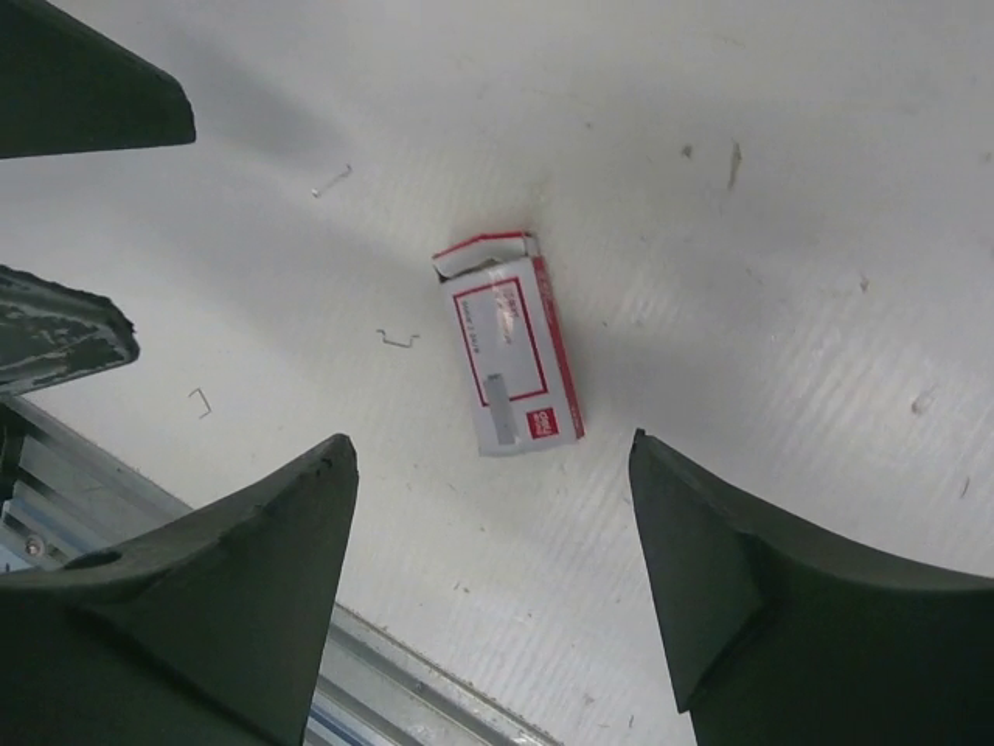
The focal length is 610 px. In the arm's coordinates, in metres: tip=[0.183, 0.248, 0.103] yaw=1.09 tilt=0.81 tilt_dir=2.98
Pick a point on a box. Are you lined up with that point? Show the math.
Box: at (510, 345)
Spot straight below the gripper: (558, 403)
Gap right in the image ≈ -0.018 m
Gap up in the image ≈ 0.021 m
Image right, in the arm's axes = (cos(yaw), sin(yaw)) = (cos(1.09), sin(1.09)) = (0.462, 0.887)
Image up, in the arm's axes = (-sin(yaw), cos(yaw)) = (-0.887, 0.462)
Move = gap right × image right + gap up × image up = -0.018 × (0.462, 0.887) + 0.021 × (-0.887, 0.462) = (-0.027, -0.006) m
New position = tip + move = (0.183, 0.248) + (-0.027, -0.006) = (0.156, 0.242) m
Length of the move = √((-0.027)² + (-0.006)²) = 0.028 m
Lined up (within 0.02 m)? 0.028 ≥ 0.02, so no
